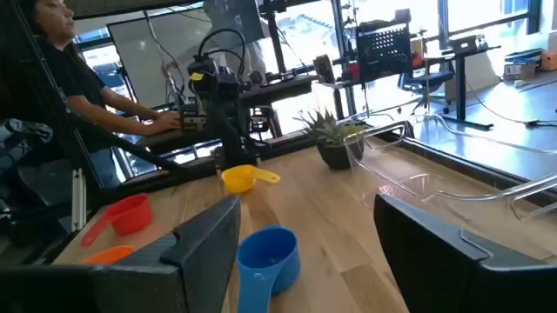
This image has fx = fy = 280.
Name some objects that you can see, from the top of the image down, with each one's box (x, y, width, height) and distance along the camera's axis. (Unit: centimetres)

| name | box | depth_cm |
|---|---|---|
| whiteboard | [107, 9, 104, 99] | 319.5 |
| cardboard box | [411, 37, 13, 21] | 265.5 |
| black standing desk | [433, 45, 68, 85] | 287.6 |
| cardboard box | [503, 61, 33, 20] | 394.4 |
| office chair | [399, 63, 56, 52] | 355.6 |
| cardboard box | [445, 78, 11, 23] | 365.1 |
| potted succulent plant | [297, 110, 68, 60] | 56.9 |
| yellow measuring cup | [222, 165, 58, 29] | 59.9 |
| red measuring cup | [81, 194, 71, 53] | 53.0 |
| blue measuring cup | [237, 226, 63, 87] | 36.5 |

